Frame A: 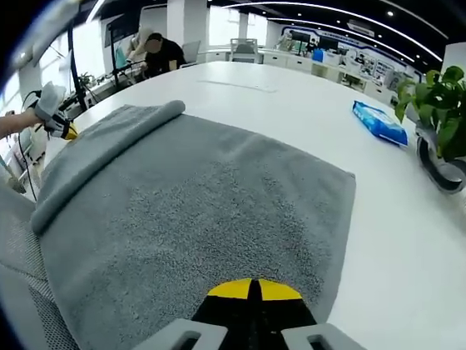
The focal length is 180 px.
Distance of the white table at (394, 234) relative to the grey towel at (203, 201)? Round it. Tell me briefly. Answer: I get 21 cm.
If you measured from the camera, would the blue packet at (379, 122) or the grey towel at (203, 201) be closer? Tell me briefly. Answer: The grey towel is nearer.
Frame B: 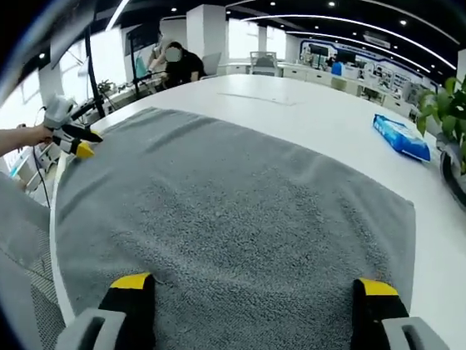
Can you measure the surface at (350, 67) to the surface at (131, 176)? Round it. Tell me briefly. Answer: It comes to 324 cm.
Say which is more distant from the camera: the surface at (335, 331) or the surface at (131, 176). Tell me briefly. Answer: That's the surface at (131, 176).
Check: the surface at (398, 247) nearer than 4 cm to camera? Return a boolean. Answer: False
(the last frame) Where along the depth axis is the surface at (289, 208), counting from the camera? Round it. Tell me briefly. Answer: Looks like 15 cm.
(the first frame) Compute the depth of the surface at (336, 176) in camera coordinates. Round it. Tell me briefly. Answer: Somewhere near 19 cm.
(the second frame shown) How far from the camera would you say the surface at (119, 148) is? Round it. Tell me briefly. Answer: Its depth is about 30 cm.
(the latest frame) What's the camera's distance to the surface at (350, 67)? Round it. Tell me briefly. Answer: It's roughly 201 cm from the lens.
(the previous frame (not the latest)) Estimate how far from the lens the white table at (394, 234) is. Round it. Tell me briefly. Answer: It's 12 cm away.
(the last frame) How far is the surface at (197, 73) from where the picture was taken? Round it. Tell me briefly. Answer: The depth is 190 cm.
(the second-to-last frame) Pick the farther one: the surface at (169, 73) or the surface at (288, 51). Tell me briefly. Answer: The surface at (288, 51) sits farther back.
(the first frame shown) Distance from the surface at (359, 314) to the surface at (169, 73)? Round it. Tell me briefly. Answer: ~110 cm
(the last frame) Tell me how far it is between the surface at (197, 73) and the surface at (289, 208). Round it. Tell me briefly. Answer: Best guess: 224 cm.
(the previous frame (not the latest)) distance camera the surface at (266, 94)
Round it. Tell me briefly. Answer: I'd estimate 42 cm.
